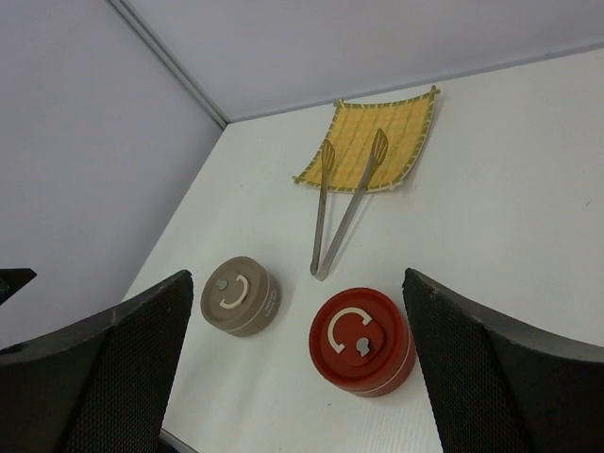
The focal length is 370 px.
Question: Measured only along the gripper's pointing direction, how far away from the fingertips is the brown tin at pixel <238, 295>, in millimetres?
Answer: The approach depth from the fingertips to the brown tin at pixel <238, 295> is about 198 millimetres.

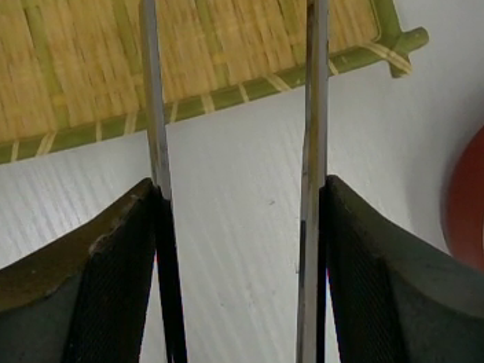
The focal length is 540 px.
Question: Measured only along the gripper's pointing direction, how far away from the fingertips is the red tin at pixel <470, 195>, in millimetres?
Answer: The approach depth from the fingertips to the red tin at pixel <470, 195> is about 44 millimetres.

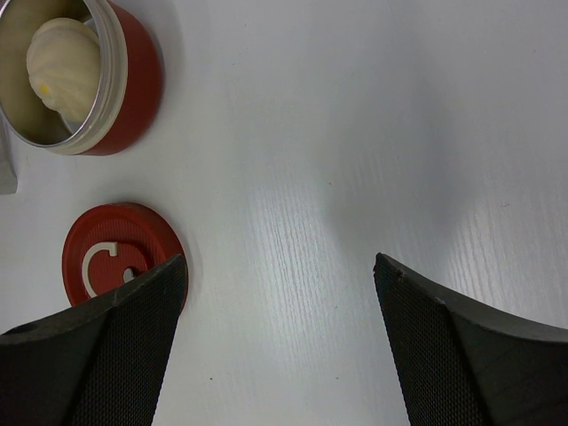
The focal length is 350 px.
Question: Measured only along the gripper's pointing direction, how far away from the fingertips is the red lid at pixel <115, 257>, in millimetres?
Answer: The approach depth from the fingertips to the red lid at pixel <115, 257> is about 70 millimetres.

